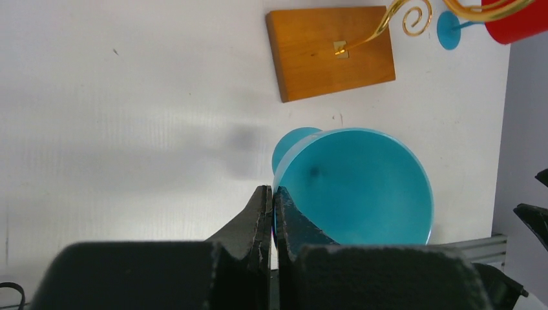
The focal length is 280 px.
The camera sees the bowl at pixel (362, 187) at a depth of 6.7in.
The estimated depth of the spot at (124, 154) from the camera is 12.7in.
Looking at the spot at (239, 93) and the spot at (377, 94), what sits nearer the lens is the spot at (239, 93).
